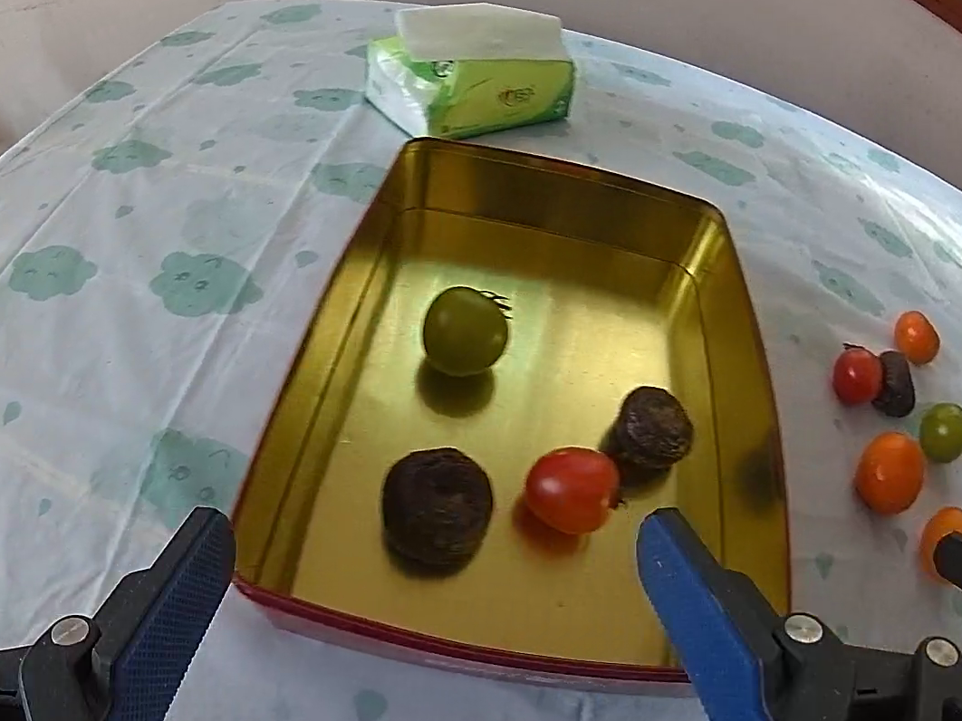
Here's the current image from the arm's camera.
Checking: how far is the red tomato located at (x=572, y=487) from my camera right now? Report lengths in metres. Close to 0.186 m.
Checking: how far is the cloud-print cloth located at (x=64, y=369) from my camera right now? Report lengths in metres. Close to 0.230 m.
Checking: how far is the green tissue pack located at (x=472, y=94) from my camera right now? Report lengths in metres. Close to 0.344 m.
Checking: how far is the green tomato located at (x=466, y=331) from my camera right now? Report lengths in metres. Close to 0.224 m.
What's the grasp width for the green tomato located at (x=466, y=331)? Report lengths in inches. Around 1.4 in, I'd say.
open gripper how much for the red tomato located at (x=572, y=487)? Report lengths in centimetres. About 3.3 cm, judging by the image.
